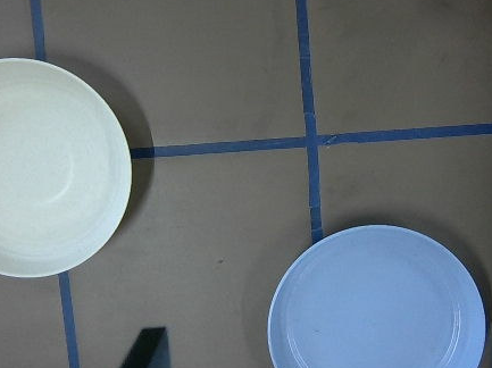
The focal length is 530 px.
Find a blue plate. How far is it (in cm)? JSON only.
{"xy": [377, 319], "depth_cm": 50.9}
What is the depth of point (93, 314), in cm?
51.6
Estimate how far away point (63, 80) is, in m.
0.47
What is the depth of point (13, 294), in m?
0.52
